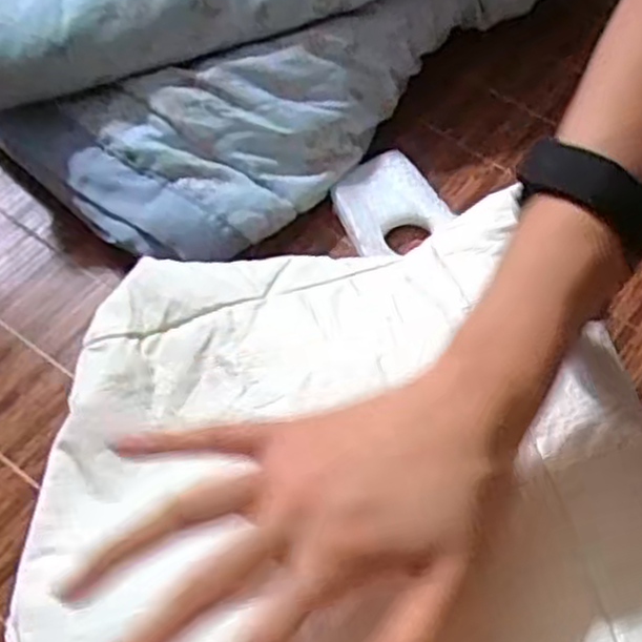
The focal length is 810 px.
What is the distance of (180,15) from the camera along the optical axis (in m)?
0.56

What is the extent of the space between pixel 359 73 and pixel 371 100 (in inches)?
0.88

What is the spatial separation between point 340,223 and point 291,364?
7.24 inches

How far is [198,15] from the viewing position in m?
0.56

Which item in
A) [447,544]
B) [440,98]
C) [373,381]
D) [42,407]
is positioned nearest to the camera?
[447,544]

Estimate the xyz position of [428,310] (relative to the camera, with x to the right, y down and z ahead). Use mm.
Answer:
(60, -6, 435)

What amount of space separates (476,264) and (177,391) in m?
0.17

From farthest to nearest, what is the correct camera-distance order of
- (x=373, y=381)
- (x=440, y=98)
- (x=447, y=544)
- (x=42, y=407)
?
(x=440, y=98) > (x=42, y=407) > (x=373, y=381) > (x=447, y=544)

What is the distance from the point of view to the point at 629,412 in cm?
39.7

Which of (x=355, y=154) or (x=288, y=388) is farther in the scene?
(x=355, y=154)

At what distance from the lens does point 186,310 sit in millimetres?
459

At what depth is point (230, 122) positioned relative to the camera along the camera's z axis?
1.849 ft

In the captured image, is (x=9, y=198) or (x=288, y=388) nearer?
(x=288, y=388)

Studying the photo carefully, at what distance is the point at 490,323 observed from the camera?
0.33 metres

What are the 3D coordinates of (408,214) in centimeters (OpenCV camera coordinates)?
(6.4, -7.4, 56.5)

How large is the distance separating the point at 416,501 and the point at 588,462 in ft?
0.39

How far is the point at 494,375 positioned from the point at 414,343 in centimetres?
10.3

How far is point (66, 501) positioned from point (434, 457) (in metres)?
0.20

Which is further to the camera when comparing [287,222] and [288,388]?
[287,222]

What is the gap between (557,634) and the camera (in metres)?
0.35

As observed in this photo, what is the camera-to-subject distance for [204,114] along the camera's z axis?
565 millimetres

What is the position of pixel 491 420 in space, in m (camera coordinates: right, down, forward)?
(0.068, 0.039, 0.312)

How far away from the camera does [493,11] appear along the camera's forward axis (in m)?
0.62
